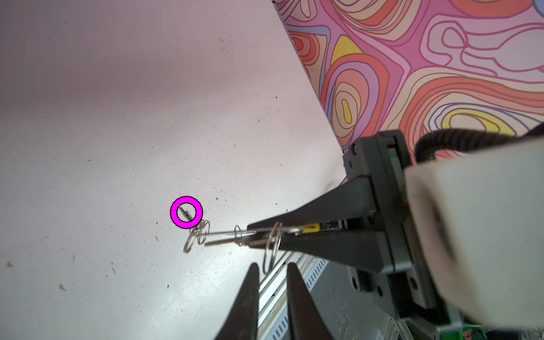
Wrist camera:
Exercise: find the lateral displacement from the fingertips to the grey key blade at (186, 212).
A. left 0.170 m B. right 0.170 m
A
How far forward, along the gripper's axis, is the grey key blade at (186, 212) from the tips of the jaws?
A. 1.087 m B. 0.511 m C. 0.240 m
C
